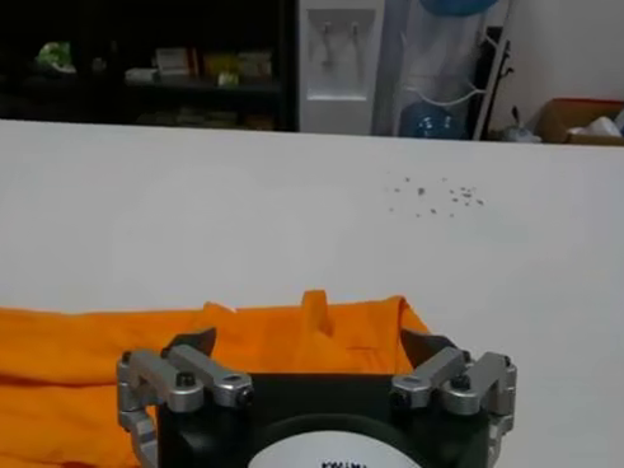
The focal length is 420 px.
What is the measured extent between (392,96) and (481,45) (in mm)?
437

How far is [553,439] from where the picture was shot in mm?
289

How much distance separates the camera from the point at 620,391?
0.319 metres

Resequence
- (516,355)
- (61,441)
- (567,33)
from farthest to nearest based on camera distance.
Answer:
(567,33), (516,355), (61,441)

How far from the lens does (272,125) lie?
2014 millimetres

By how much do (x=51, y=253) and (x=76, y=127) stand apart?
1.084 feet

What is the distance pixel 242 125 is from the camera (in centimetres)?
200.7

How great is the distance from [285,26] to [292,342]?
4.970 ft

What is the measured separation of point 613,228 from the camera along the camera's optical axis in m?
0.474

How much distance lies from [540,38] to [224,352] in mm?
2052

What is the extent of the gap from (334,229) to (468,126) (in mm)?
1492

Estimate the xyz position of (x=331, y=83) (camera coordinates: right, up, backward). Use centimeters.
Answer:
(7.2, 58.8, -163.2)

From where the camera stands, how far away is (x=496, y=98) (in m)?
1.984

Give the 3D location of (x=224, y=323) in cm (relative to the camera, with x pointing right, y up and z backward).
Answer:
(-7.5, -7.6, -34.9)

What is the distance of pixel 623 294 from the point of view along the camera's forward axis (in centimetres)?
39.5

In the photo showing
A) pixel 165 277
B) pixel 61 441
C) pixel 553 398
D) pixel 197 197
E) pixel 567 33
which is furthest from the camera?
pixel 567 33

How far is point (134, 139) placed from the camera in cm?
63.2

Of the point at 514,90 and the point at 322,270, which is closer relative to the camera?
the point at 322,270

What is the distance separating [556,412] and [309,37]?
4.901ft

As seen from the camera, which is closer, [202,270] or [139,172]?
[202,270]

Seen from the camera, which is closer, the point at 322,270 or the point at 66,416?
the point at 66,416

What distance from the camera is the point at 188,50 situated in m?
1.825

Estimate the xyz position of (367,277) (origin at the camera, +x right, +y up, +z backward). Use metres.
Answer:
(0.053, -0.042, -0.406)
